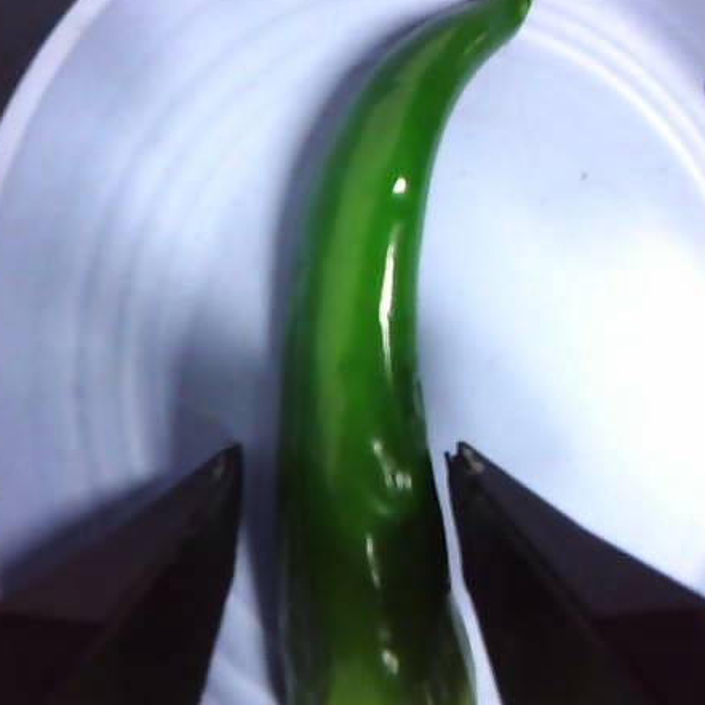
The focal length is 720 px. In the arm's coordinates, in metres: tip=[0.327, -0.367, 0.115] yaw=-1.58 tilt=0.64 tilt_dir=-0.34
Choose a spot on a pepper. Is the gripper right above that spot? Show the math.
Pepper: at (370, 629)
Going straight down, the gripper lands at: (347, 469)
Offset right in the image ≈ 0.001 m
Offset up in the image ≈ -0.025 m
Image right, in the arm's axes = (cos(yaw), sin(yaw)) = (cos(-1.58), sin(-1.58)) = (-0.009, -1.000)
Image up, in the arm's axes = (-sin(yaw), cos(yaw)) = (1.000, -0.009)
Move = offset right × image right + offset up × image up = 0.001 × (-0.009, -1.000) + (-0.025) × (1.000, -0.009) = (-0.025, -0.001) m
Goal = tip + move = (0.327, -0.367) + (-0.025, -0.001) = (0.302, -0.368) m
Distance to move = √((-0.025)² + (-0.001)²) = 0.025 m
Lined up (within 0.02 m)? 0.025 ≥ 0.02, so no
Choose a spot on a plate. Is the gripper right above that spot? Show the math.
Plate: at (635, 288)
Going straight down, the gripper lands at: (347, 469)
Offset right in the image ≈ 0.079 m
Offset up in the image ≈ 0.047 m
Image right, in the arm's axes = (cos(yaw), sin(yaw)) = (cos(-1.58), sin(-1.58)) = (-0.009, -1.000)
Image up, in the arm's axes = (-sin(yaw), cos(yaw)) = (1.000, -0.009)
Move = offset right × image right + offset up × image up = 0.079 × (-0.009, -1.000) + 0.047 × (1.000, -0.009) = (0.046, -0.079) m
Goal = tip + move = (0.327, -0.367) + (0.046, -0.079) = (0.373, -0.446) m
Distance to move = √(0.046² + (-0.079)²) = 0.091 m
Lined up (within 0.02 m)? 0.091 ≥ 0.02, so no
